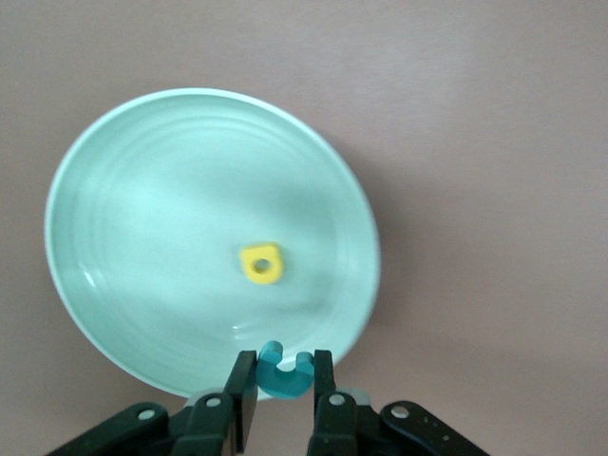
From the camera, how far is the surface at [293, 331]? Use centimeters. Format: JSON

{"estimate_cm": 24.5}

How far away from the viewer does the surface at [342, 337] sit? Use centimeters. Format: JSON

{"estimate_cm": 23.1}

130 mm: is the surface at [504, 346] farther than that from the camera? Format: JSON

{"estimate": true}

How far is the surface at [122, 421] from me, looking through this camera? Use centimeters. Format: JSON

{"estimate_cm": 10.6}

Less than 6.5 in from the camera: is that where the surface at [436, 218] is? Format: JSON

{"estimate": false}

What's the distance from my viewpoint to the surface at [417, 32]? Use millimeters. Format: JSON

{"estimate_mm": 197}

